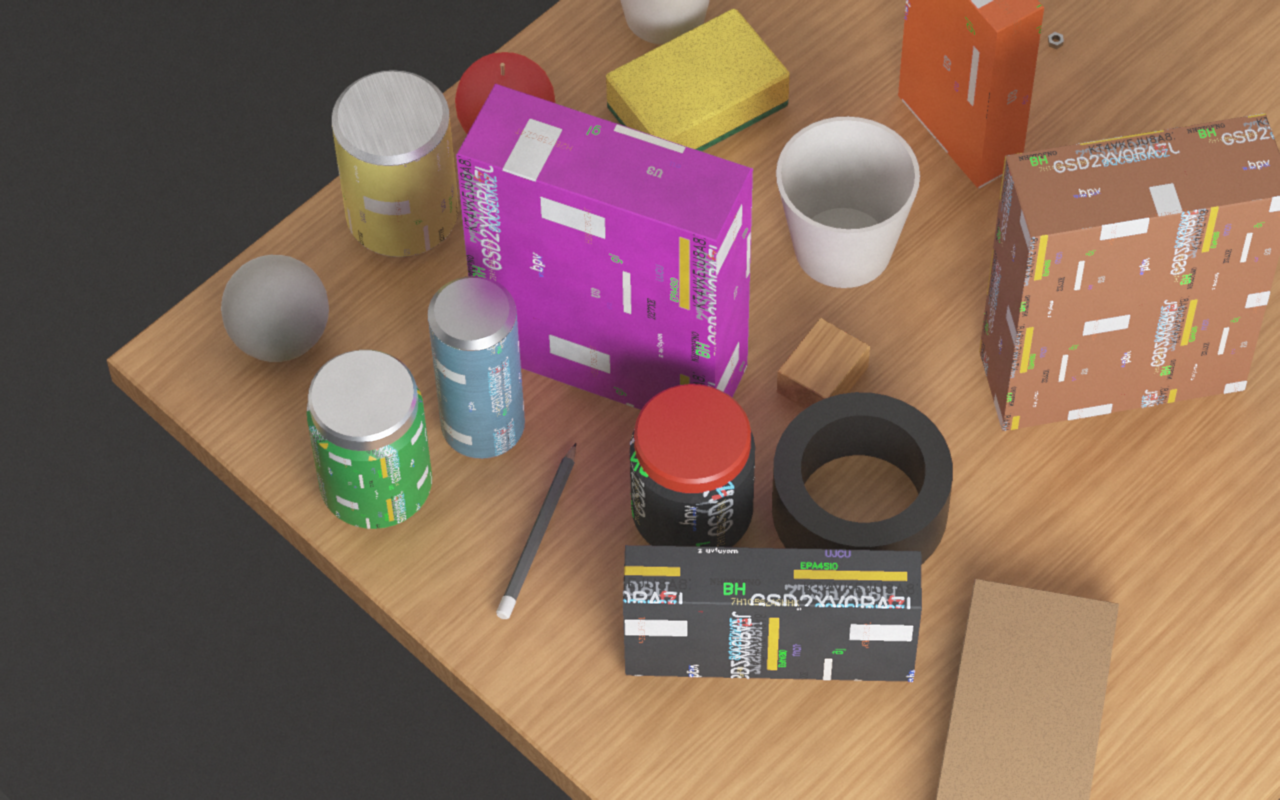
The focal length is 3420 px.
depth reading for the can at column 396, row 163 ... 2.1 m
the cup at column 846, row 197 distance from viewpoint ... 2.2 m
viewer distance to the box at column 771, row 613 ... 2.0 m
